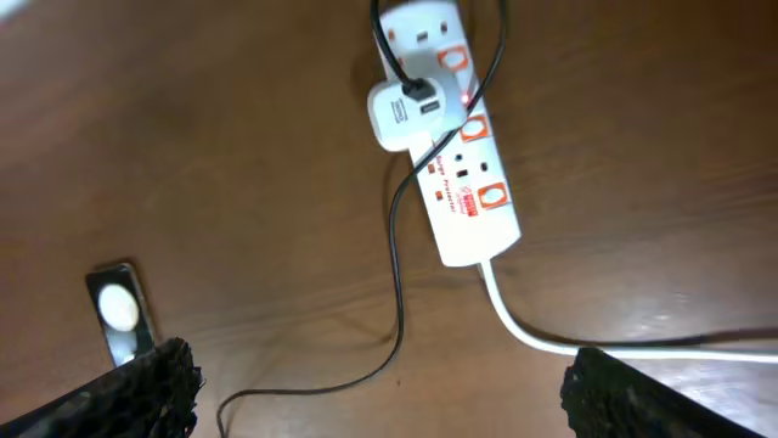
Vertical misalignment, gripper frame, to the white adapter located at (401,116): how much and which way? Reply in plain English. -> It's 2.0 centimetres up.
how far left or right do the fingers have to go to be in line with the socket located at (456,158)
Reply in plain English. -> Just about 5.4 centimetres to the right.
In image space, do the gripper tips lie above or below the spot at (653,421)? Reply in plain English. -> The gripper tips appear above the spot at (653,421) in the photo.
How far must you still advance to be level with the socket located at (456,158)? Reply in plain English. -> 22.7 centimetres ahead.
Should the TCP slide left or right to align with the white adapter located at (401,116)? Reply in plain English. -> That's right.
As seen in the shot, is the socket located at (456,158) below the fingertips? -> No.
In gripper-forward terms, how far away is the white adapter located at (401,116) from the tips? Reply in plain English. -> Around 21.6 centimetres forward.
